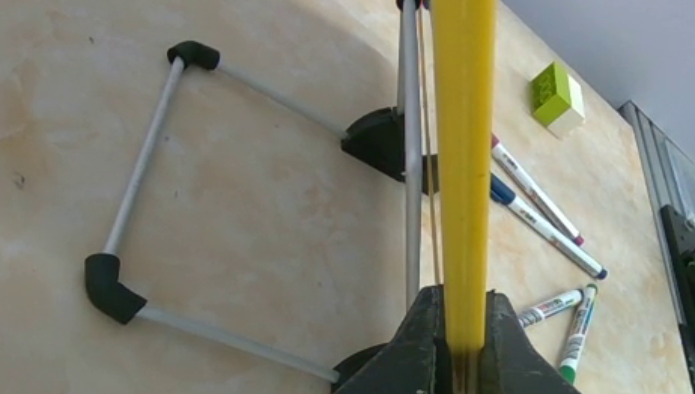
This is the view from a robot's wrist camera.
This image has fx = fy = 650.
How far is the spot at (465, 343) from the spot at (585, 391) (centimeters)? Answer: The distance is about 31.7 cm.
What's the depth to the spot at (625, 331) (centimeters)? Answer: Its depth is about 45.3 cm.
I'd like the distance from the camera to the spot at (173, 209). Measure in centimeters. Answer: Its depth is about 27.8 cm.
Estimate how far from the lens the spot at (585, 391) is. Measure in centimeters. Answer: Approximately 37.9 cm.
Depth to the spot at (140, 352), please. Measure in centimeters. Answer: Approximately 23.3 cm.
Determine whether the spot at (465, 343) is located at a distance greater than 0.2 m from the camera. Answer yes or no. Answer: No
